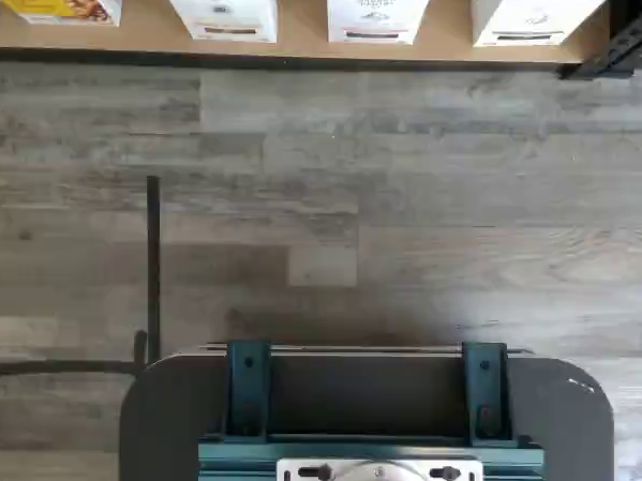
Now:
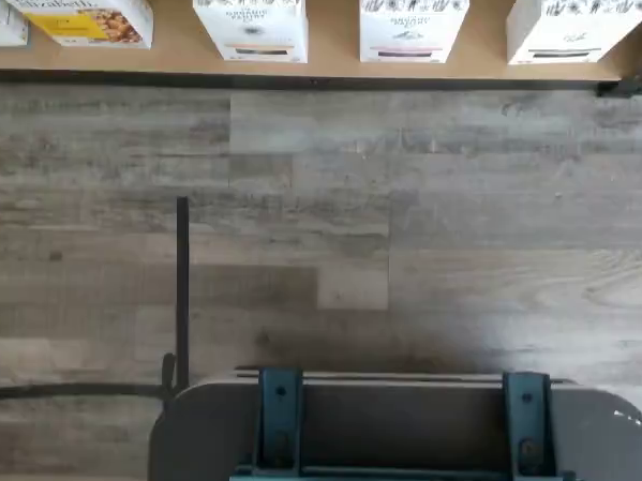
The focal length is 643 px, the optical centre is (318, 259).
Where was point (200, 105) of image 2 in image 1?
[170, 84]
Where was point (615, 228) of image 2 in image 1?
[576, 207]
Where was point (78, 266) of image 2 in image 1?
[48, 245]
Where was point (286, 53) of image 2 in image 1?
[255, 32]
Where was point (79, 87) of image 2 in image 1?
[48, 65]
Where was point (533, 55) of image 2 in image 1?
[497, 37]
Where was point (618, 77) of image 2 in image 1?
[581, 60]
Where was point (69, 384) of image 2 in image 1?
[40, 362]
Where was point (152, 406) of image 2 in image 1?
[123, 382]
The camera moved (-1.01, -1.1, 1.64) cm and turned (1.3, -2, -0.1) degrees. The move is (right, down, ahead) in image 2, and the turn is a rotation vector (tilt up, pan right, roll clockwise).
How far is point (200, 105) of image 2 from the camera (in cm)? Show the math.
In image 1: (170, 84)
Lens distortion: small
With the camera's turn undone = (170, 84) rotated by (-1.3, 2, 0.1) degrees = (195, 101)
Shift in x = 195 - 200 = -5 px, too small to triangulate
Depth by eye ~ 99.7 cm
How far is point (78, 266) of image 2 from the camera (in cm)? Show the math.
In image 1: (48, 245)
Lens distortion: small
With the camera's turn undone = (48, 245) rotated by (-1.3, 2, 0.1) degrees = (74, 259)
Shift in y = 259 - 266 = -7 px, too small to triangulate
Depth by eye ~ 99.7 cm
